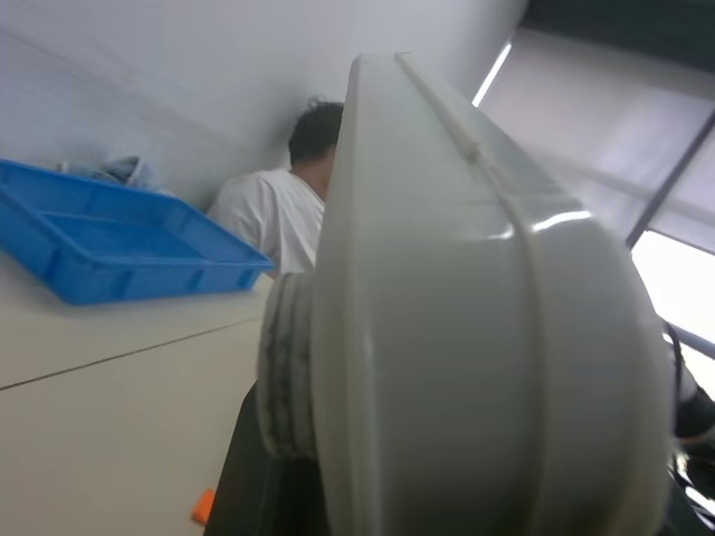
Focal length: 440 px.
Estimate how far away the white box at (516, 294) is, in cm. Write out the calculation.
Real span ≈ 4.3 cm
Edge pixels: (313, 294), (647, 294)
Span in pixels = 647 − 313 = 334 px
Distance = focal length × real span / span in pixels = 440 × 4.3 / 334 = 5.7 cm
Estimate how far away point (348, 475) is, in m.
0.051
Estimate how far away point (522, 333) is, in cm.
5.3
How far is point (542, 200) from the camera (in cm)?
6.5
